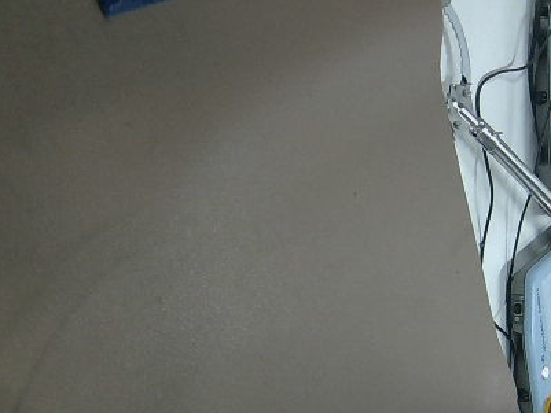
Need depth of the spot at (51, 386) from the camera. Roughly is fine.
Estimated at 21 cm.
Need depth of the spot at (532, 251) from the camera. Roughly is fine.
Estimated at 77 cm.
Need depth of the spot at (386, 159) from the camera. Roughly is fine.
Estimated at 36 cm.
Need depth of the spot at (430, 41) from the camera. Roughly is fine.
Estimated at 40 cm.
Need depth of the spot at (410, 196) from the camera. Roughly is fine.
Estimated at 38 cm.
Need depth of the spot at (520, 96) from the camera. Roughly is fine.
Estimated at 77 cm.
